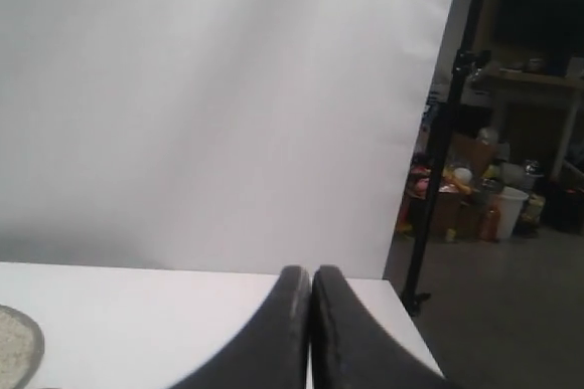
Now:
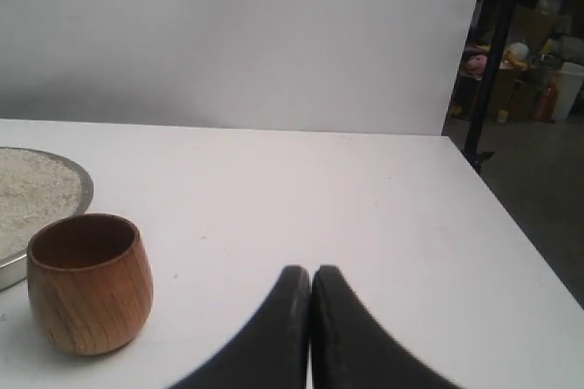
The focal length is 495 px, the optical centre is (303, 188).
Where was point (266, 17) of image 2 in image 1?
[224, 173]
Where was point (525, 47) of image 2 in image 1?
[468, 172]
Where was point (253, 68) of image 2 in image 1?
[209, 216]
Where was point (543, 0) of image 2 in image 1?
[483, 130]
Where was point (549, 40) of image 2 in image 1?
[490, 166]
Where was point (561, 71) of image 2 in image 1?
[502, 196]
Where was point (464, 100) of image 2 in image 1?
[415, 218]
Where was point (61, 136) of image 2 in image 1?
[17, 279]
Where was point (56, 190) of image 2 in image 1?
[8, 347]
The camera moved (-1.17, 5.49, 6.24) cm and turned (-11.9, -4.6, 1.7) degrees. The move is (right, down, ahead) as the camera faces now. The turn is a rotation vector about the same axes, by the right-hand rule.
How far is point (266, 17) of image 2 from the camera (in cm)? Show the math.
Match in image 1: (224, 173)
Lens distortion: small
Without the rotation = (224, 173) rotated by (11.9, 4.6, -1.7) degrees = (261, 70)
Shift in y = 70 - 17 = 53 px
Pixels from centre = 70 - 188 = -118 px
Depth = (focal length * move down - pixels from centre * move ahead) / shift = (495 * 5.49 - (-118) * 6.24) / 53 = (2717.55 - (-736.32)) / 53 = 3453.87 / 53 = 65.2 cm
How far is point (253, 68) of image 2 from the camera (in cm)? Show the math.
Match in image 1: (209, 216)
Lens distortion: small
Without the rotation = (209, 216) rotated by (11.9, 4.6, -1.7) degrees = (248, 115)
Shift in y = 115 - 68 = 47 px
Pixels from centre = 115 - 188 = -73 px
Depth = (focal length * move down - pixels from centre * move ahead) / shift = (495 * 5.49 - (-73) * 6.24) / 47 = (2717.55 - (-455.52)) / 47 = 3173.07 / 47 = 67.5 cm
